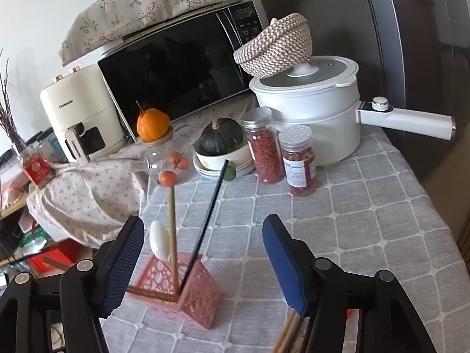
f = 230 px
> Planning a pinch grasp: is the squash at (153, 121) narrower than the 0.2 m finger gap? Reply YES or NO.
YES
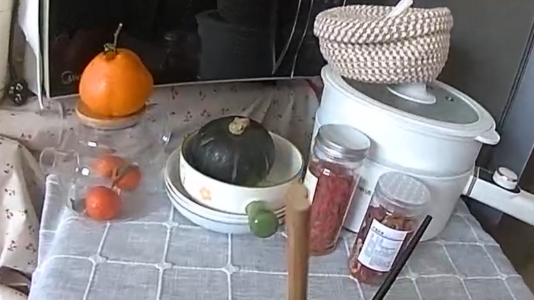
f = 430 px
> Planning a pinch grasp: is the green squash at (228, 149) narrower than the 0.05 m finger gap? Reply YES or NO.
NO
